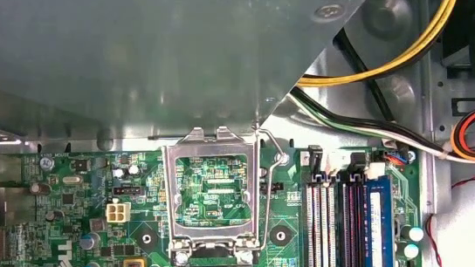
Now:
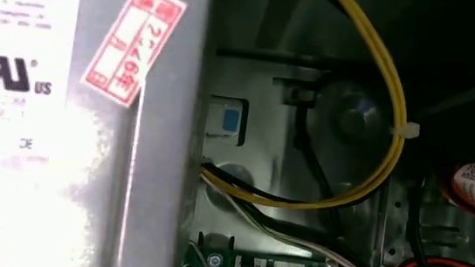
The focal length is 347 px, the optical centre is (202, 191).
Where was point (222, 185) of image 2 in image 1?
hidden
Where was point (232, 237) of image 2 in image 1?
[291, 139]
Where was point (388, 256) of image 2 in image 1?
[439, 133]
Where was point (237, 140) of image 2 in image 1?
hidden
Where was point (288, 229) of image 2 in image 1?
[344, 118]
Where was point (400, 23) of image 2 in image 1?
out of view
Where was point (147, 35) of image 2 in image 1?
out of view
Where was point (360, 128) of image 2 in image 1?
[392, 23]
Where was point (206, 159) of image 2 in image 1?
hidden
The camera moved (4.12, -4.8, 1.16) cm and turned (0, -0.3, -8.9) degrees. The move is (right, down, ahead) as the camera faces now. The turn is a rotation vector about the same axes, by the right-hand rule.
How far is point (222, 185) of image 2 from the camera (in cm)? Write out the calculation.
Match in image 1: hidden, so can't triangulate
Depth ≈ 16.6 cm
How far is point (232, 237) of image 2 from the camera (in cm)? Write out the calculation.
Match in image 1: (291, 139)
Lens distortion: small
Without the rotation = (291, 139) rotated by (0, 0.3, 8.9) degrees = (300, 153)
Parallax in y = 153 - 237 = -84 px
Pixels from centre = 153 - 191 = -38 px
Depth = (focal length · move down - pixels from centre · move ahead) / parallax = (347 · (-4.8) - (-38) · 1.16) / (-84) = (-1665.6 - (-44.08)) / (-84) = -1621.52 / (-84) = 19.3 cm
